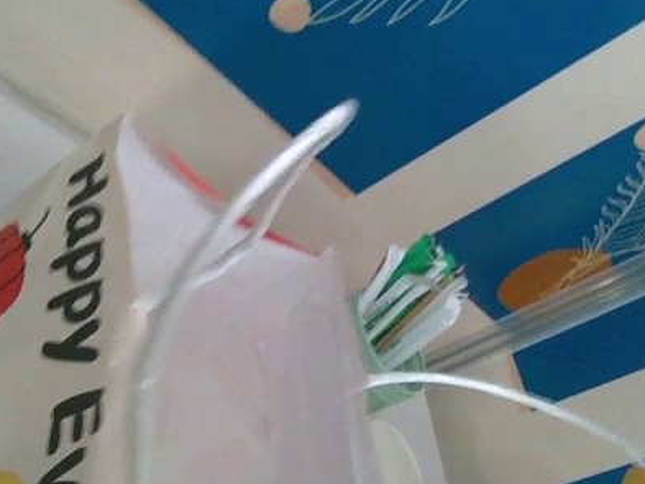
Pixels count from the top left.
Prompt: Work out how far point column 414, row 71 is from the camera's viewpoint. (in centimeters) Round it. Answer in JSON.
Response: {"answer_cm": 63}

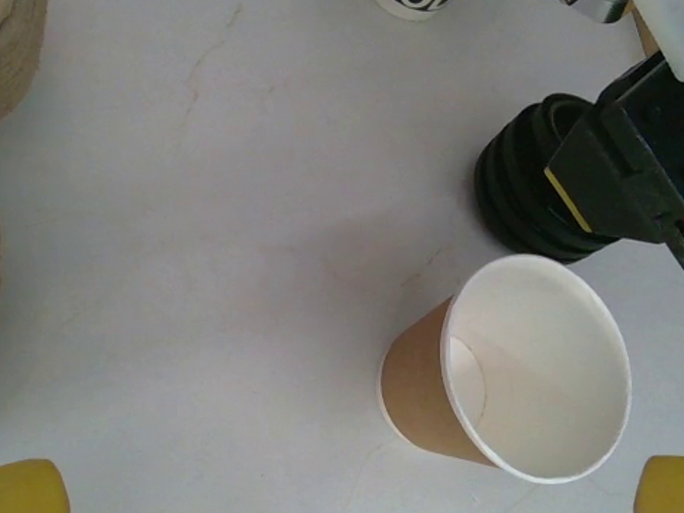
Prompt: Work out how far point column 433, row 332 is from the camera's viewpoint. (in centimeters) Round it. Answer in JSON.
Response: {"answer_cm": 22}

